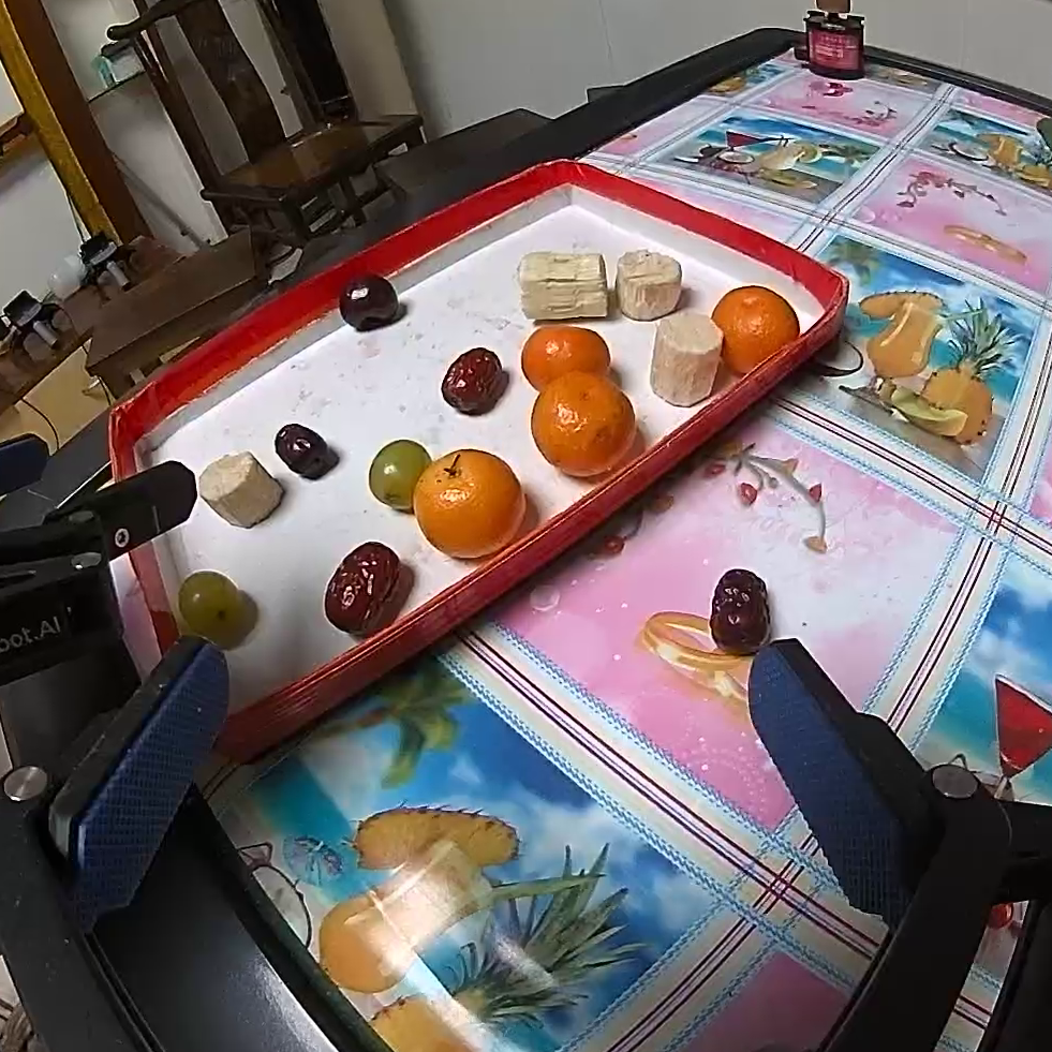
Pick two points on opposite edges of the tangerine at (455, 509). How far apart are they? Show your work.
Real span ≈ 3.6 cm
Edges: (419, 528), (517, 479)
Span in pixels = sqrt((517 - 419)^2 + (528 - 479)^2) = 110 px
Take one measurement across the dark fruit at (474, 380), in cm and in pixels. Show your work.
Real span ≈ 2.9 cm
Edges: (457, 410), (491, 352)
Span in pixels = sqrt((491 - 457)^2 + (410 - 352)^2) = 67 px
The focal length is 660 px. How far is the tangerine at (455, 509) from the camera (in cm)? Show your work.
Depth = focal length * real span / span in pixels = 660 * 3.6 / 110 = 21.6 cm
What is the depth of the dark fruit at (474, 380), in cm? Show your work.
Depth = focal length * real span / span in pixels = 660 * 2.9 / 67 = 28.6 cm
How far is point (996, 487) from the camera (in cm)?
19.3
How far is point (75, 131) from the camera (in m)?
1.435
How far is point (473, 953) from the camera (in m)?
0.140
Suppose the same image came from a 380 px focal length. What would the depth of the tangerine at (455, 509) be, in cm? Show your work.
Depth = focal length * real span / span in pixels = 380 * 3.6 / 110 = 12.4 cm
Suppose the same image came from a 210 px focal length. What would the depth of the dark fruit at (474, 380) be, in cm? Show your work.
Depth = focal length * real span / span in pixels = 210 * 2.9 / 67 = 9.1 cm
